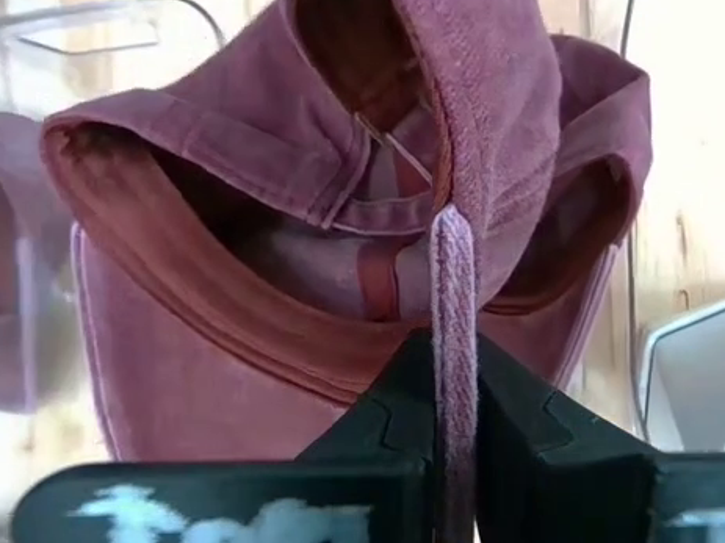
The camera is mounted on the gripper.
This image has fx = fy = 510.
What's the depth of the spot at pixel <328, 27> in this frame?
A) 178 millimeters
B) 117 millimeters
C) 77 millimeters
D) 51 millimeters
A
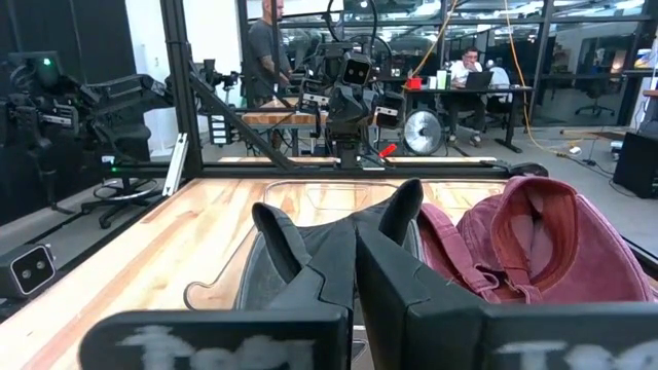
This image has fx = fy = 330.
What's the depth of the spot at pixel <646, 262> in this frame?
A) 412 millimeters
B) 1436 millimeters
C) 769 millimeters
A
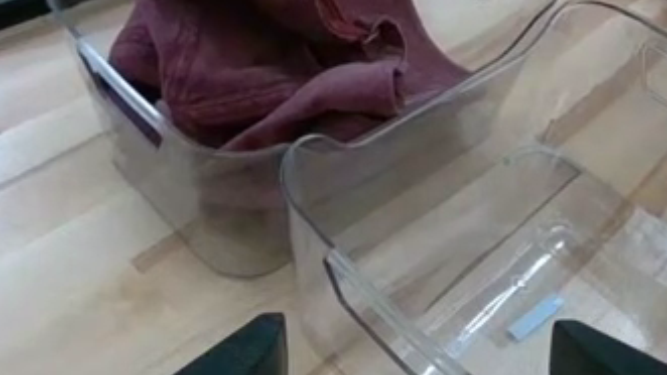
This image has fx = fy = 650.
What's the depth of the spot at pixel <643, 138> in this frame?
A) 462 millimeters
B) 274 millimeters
A
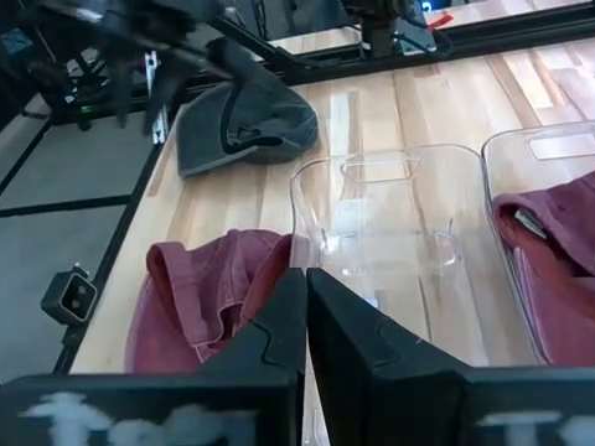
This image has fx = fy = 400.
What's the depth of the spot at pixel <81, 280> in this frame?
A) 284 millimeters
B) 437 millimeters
B
